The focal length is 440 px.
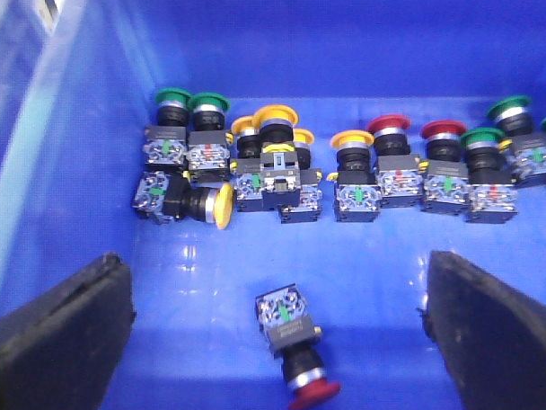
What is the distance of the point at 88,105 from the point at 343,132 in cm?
20.4

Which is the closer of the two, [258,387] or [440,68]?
[258,387]

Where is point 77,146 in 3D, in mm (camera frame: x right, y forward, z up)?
(-118, 267, 36)

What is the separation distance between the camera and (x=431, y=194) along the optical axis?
364 mm

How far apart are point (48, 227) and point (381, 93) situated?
1.036 ft

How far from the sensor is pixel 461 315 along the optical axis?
0.09 metres

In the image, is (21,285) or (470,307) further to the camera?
(21,285)

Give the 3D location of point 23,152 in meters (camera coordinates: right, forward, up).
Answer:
(-0.128, 0.227, 0.027)

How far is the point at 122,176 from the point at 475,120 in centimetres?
32.4

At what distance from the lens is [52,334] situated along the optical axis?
70 millimetres

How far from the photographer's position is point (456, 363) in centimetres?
9.3

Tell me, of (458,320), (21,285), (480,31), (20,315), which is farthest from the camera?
(480,31)

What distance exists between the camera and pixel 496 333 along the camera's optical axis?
0.262 feet

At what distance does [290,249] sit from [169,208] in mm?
106

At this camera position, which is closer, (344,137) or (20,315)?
(20,315)

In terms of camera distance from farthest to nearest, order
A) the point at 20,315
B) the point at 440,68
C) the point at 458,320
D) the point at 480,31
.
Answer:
the point at 440,68 > the point at 480,31 > the point at 458,320 > the point at 20,315

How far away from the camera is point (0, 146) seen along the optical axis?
10.45 inches

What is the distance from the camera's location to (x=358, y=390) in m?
0.33

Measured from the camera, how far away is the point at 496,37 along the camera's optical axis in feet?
1.17

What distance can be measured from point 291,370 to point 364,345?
6.6cm

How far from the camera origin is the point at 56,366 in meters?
0.07

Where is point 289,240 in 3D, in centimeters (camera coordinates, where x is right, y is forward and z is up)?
(1.4, 37.7, -3.0)

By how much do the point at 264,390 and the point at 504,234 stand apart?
233 millimetres
